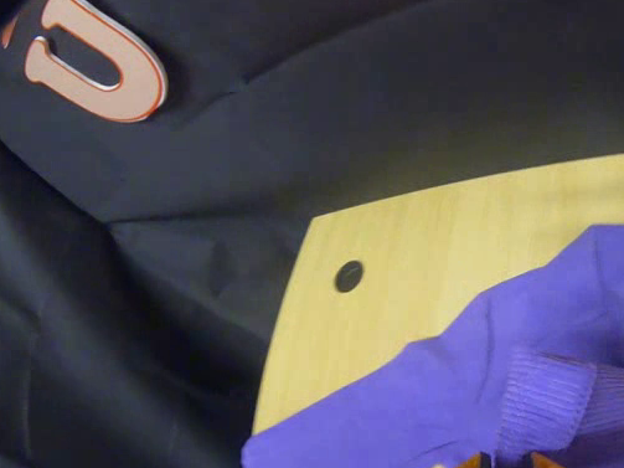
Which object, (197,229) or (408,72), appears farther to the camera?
(197,229)

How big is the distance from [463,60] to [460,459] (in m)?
0.424

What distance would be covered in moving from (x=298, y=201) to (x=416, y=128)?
0.275 m

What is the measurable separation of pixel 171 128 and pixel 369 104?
25.7 centimetres

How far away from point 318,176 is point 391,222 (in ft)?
0.442

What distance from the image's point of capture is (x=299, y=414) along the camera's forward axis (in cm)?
48.7

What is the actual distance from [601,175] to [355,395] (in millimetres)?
432

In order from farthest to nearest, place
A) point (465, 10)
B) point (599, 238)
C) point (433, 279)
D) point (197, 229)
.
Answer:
point (197, 229), point (433, 279), point (599, 238), point (465, 10)

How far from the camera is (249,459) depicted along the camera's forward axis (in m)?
0.507

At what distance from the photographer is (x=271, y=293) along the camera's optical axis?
34.21 inches

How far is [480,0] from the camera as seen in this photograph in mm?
241

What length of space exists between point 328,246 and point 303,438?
0.339 meters

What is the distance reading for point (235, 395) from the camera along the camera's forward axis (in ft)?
3.566

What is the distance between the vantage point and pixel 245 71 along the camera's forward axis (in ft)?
1.242

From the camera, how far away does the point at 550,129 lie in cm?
37.9

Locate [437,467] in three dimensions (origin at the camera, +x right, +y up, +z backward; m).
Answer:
(0.103, -0.261, -0.320)

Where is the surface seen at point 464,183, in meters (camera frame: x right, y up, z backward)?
(0.212, 0.086, -0.538)

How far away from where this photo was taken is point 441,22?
0.276 meters

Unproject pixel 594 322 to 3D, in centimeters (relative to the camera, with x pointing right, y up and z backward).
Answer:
(25.0, -8.8, -28.4)

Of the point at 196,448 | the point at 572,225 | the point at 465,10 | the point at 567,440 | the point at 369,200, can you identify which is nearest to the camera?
the point at 567,440

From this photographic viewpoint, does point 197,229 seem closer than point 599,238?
No

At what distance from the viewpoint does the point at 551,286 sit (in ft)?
1.120
